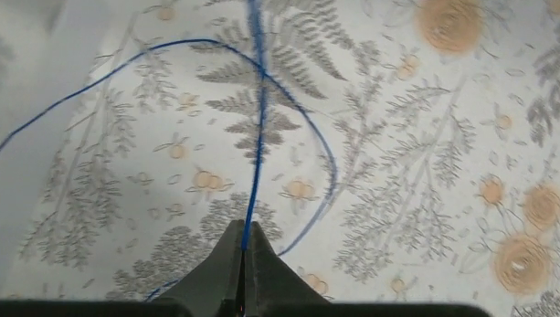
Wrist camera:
depth diff point (512,95) - point (92,14) - 0.038 m
Distance (point (512,95), point (504,112)) - 0.013 m
Euclidean distance point (427,50) to point (92,14) - 0.220 m
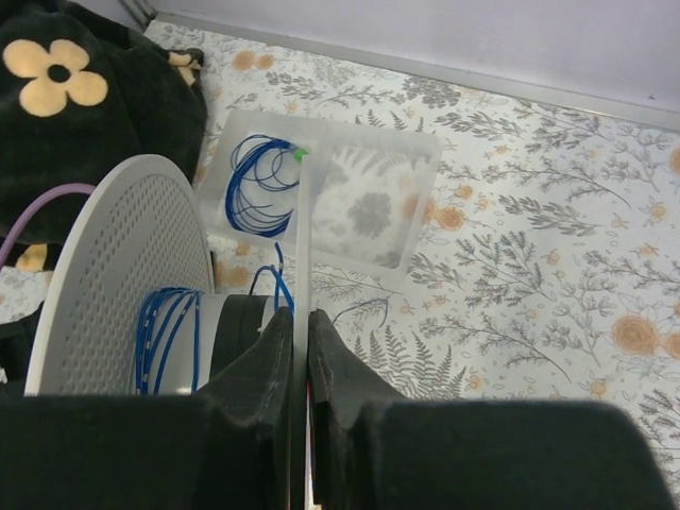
depth diff point (183,148) - point (18,344) - 0.274 m
Distance (point (183,148), point (553,311)) - 0.511 m
Euclidean distance point (18,344) to point (437,275) - 0.429 m
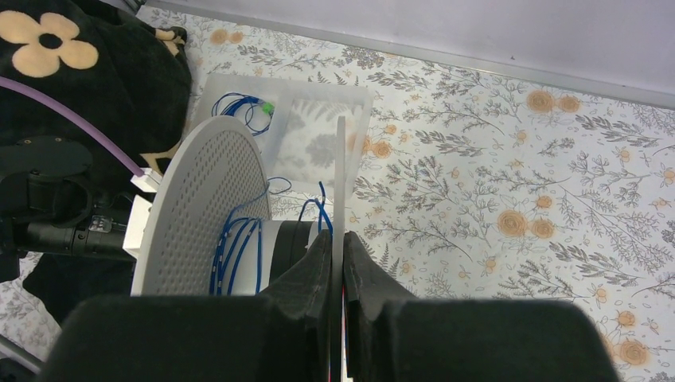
Distance (point (337,87), point (95,233)) - 0.410 m
Euclidean distance point (56,240) to point (252,33) - 0.523 m
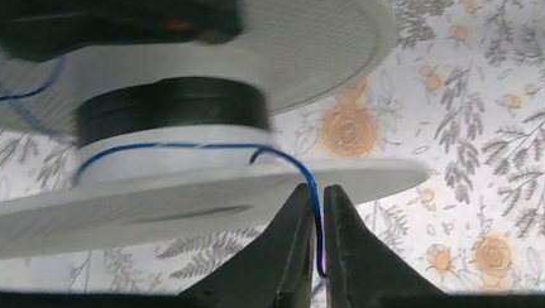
Distance (point (87,275), point (143,149)) - 0.272 m
Euclidean distance point (376,61) to point (409,38) - 0.211 m
